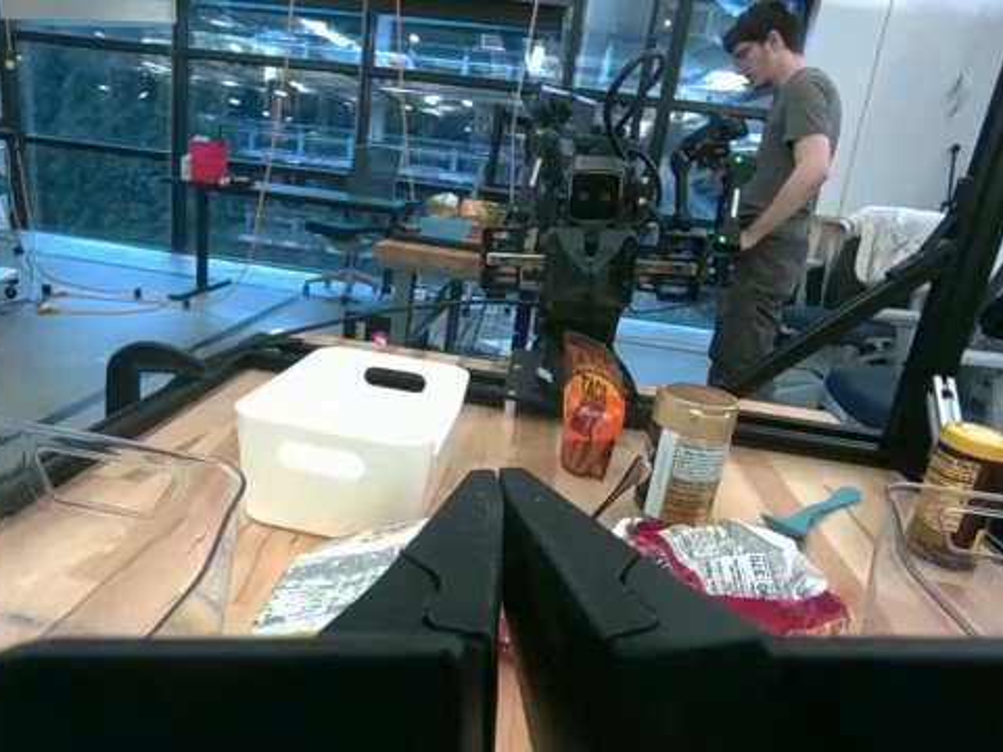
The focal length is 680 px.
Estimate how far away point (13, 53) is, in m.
4.452
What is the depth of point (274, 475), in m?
0.455
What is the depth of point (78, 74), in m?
4.429
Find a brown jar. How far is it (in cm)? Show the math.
Position in the image: (974, 452)
Opposite edges: (930, 561), (988, 427)
Span in pixels = sqrt((988 - 930)^2 + (561 - 427)^2) = 146 px
Physical span: about 11.2 cm
Depth = focal length * physical span / span in pixels = 680 * 11.2 / 146 = 52.2 cm
